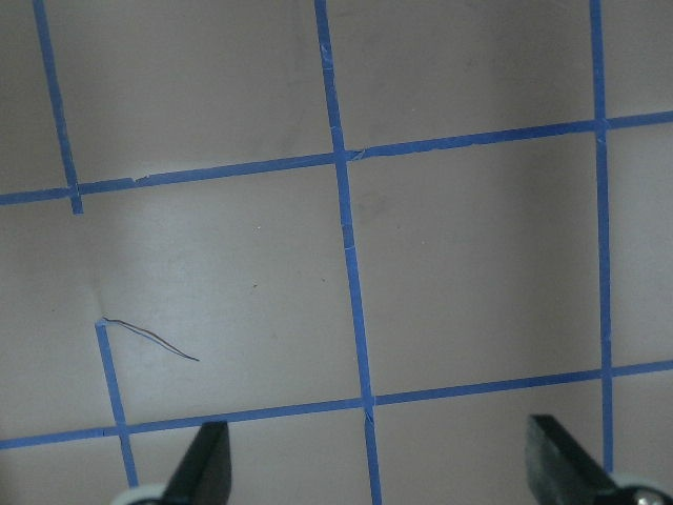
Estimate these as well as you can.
(1) what is distance between the spot at pixel (88,484) and the thin dark scratch at (149,332)
Roughly is fine.
Solution: 18 cm or so.
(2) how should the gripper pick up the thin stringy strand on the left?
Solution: Close the fingertips right down at the surface and pinch it gently, since it's very thin and lies almost flat.
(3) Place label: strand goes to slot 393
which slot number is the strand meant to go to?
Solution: The strand goes to slot 393.
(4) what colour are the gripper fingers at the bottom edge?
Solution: Dark grey or black
(5) Depth estimate for the spot at pixel (603,37), please. Roughly is fine.
Solution: 43 cm, roughly.
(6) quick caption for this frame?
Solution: Taped grid on a plain surface, seen from above
(7) depth of the spot at pixel (88,484)
Roughly is fine.
Solution: 50 cm or so.
